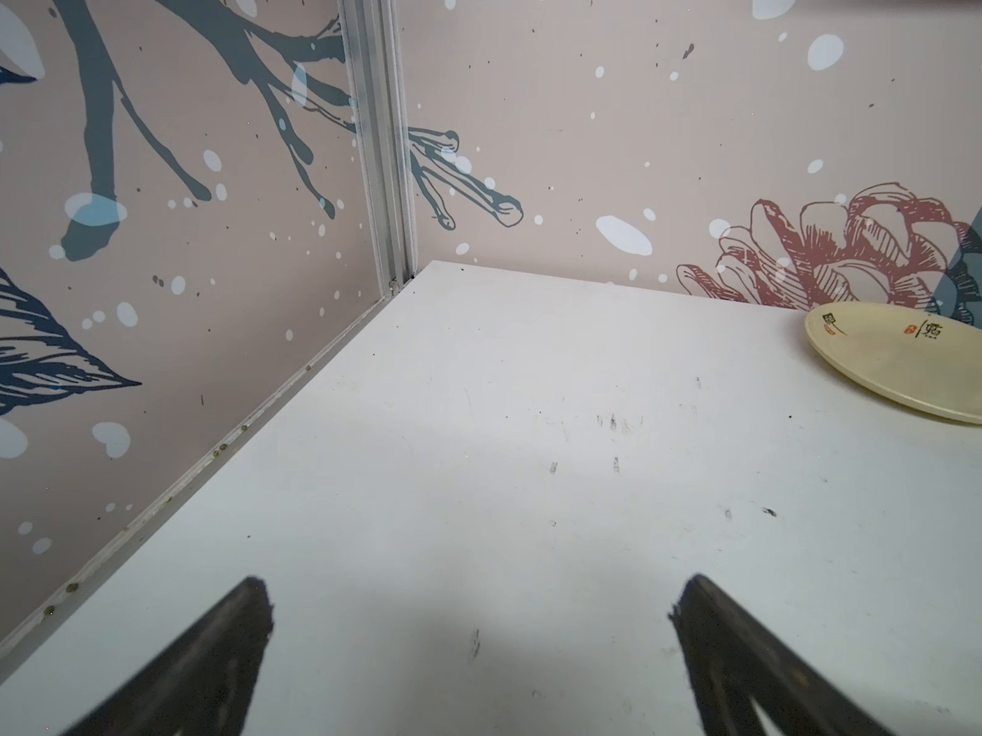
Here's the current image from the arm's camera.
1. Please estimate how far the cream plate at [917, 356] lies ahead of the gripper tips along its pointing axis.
24.2 centimeters
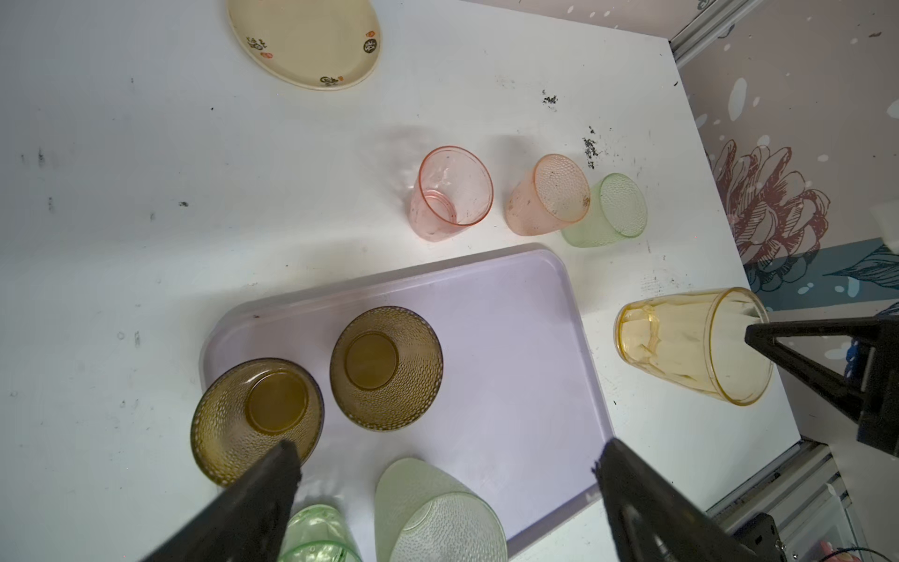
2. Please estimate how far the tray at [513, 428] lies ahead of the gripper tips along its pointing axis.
17.2 centimeters
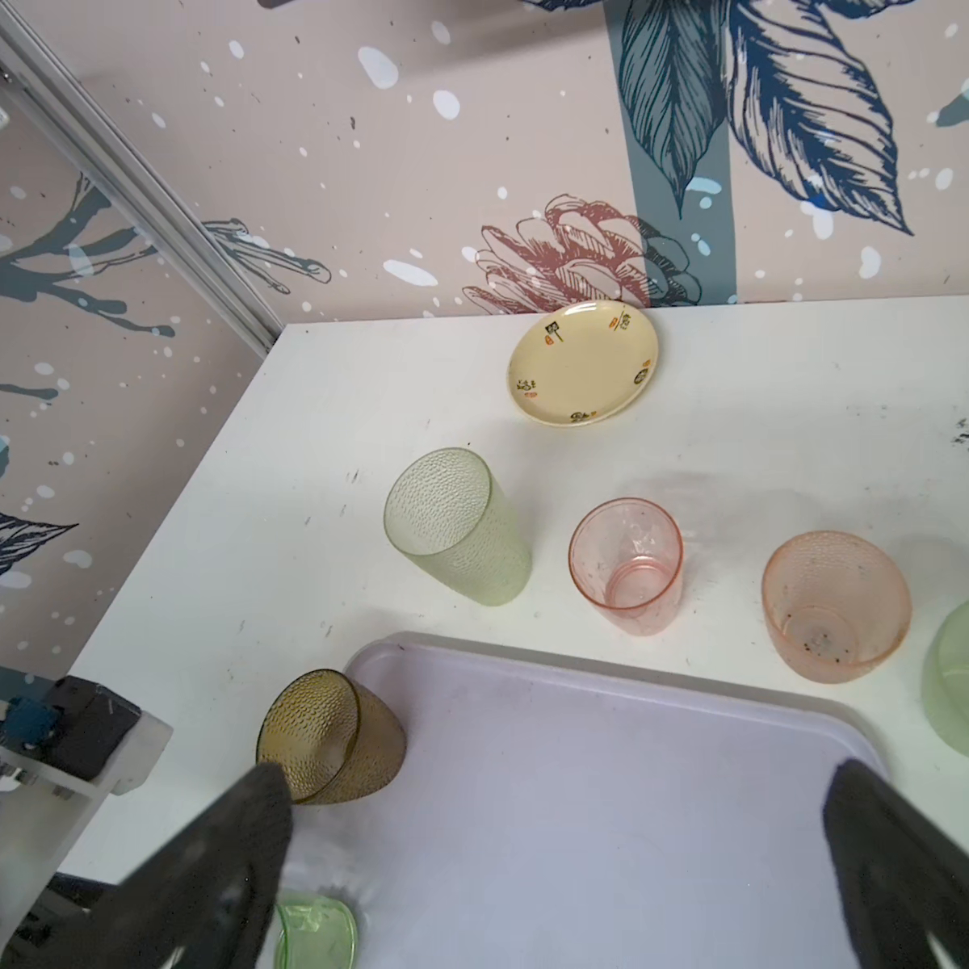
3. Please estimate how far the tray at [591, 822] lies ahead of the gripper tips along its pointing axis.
15.4 centimeters
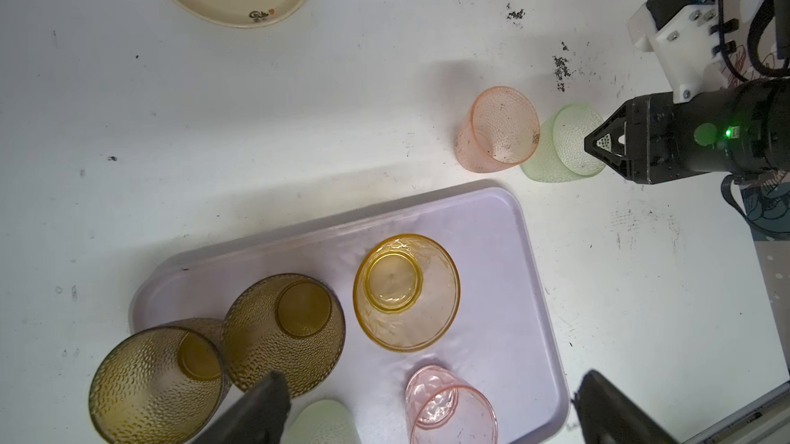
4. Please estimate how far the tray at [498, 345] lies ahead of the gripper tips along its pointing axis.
18.1 centimeters
